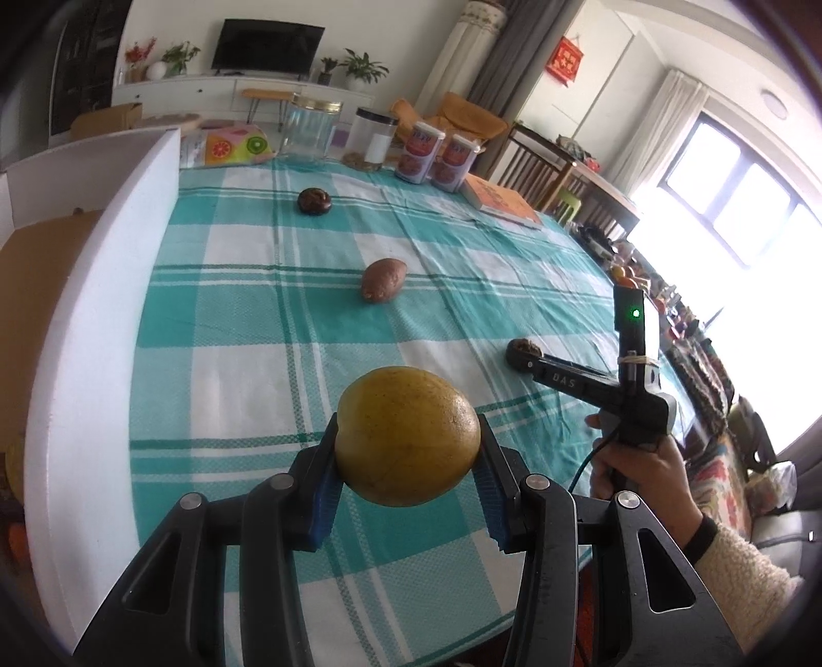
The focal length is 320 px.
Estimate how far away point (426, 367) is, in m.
0.284
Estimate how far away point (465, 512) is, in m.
0.206
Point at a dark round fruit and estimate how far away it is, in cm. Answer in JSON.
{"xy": [315, 202], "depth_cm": 36.4}
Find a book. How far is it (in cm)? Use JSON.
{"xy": [494, 200], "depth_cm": 64.0}
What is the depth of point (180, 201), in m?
0.302
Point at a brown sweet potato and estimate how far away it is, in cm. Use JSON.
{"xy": [384, 278], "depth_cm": 28.8}
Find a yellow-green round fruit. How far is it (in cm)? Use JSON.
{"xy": [406, 429], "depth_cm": 8.5}
